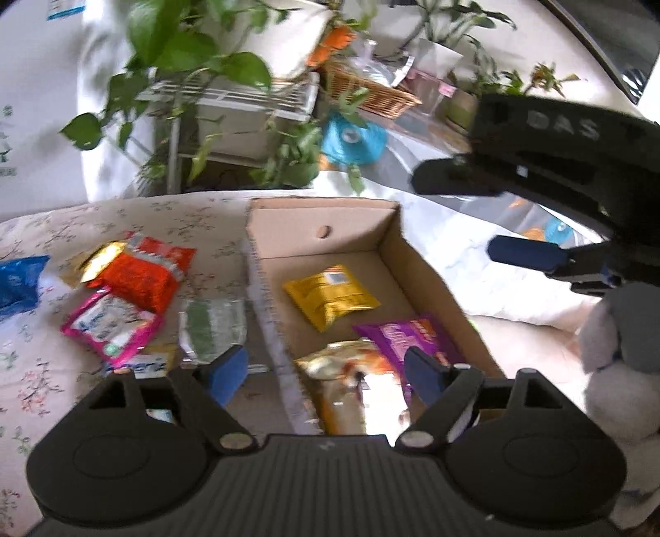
> Judging from the image, how far is the orange packet at [140, 275] from the cardboard box at [428, 285]? (in millimetres) Answer in JSON.
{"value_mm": 310}
> Judging from the image, how far is the surface at [279, 348] from the surface at [485, 404]? (in millimetres) Answer in JSON.
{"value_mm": 169}
> Judging from the image, how far is the surface at [298, 264] from the surface at [417, 63]? (in millimetres) Answer in JSON.
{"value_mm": 577}
> Judging from the image, how far is the surface at [106, 326] from the surface at [404, 29]? (in millimetres) Answer in JSON.
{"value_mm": 832}
> The cardboard box at [428, 285]: less than 700 mm from camera? Answer in JSON.
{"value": true}
> how much further is the surface at [336, 68] than the orange packet at [140, 275] from the cam
(in millimetres) Answer in JSON.
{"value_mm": 167}
> So which is further, the surface at [279, 348] or the surface at [417, 63]? Answer in JSON.
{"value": "surface at [417, 63]"}
